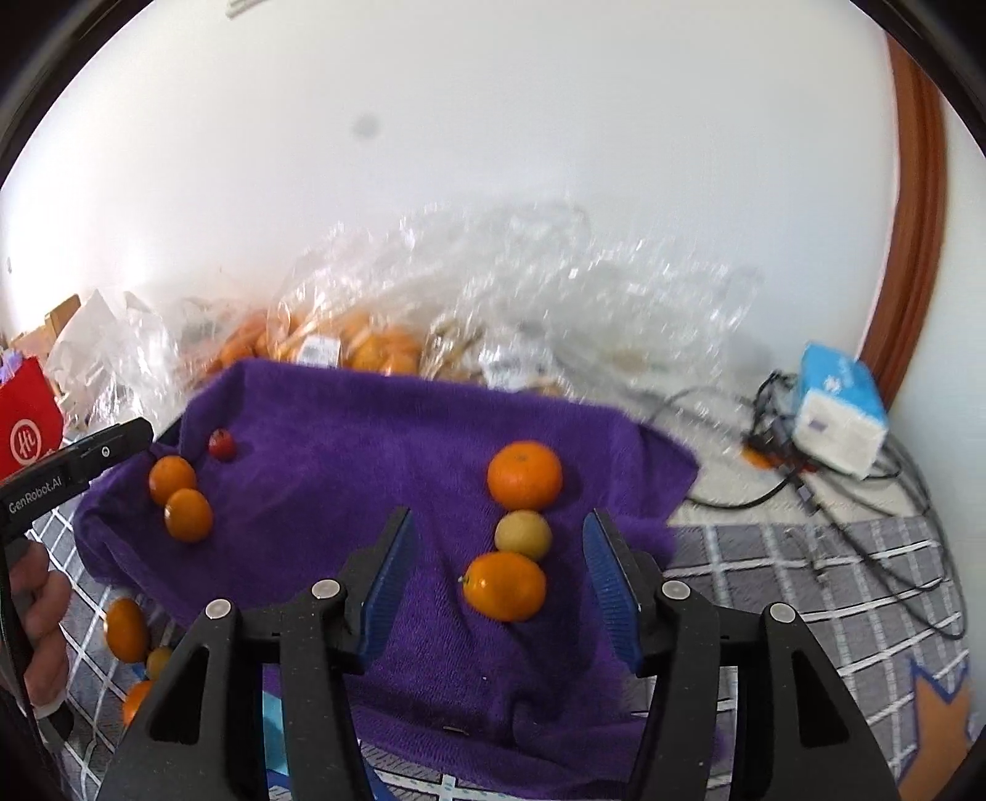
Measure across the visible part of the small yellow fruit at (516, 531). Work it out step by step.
Physical span ≈ 2.7 cm
Edges: (497, 526), (551, 541)
Span in pixels = sqrt((551 - 497)^2 + (541 - 526)^2) = 56 px
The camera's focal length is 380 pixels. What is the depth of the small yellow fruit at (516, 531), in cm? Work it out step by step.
Distance from the camera = focal length * physical span / span in pixels = 380 * 2.7 / 56 = 18.3 cm
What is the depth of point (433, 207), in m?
0.325
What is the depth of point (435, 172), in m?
0.306
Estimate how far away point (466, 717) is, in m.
0.117
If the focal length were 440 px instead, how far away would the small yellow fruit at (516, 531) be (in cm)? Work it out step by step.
Distance from the camera = focal length * physical span / span in pixels = 440 * 2.7 / 56 = 21.2 cm
